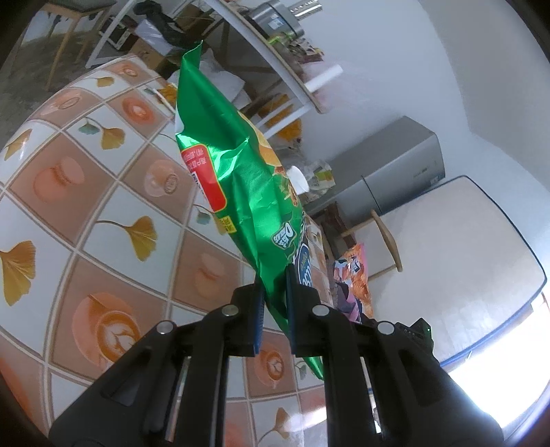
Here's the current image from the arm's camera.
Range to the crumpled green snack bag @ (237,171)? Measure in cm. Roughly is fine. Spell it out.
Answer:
Nine centimetres.
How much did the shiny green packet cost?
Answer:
I can't tell the packet's price from the photo.
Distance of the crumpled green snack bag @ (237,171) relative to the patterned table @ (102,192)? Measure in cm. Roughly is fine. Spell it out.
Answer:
Seventeen centimetres.
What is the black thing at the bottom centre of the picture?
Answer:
Your two-fingered gripper
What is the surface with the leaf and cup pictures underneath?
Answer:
It is underneath the shiny green packet and your gripper.
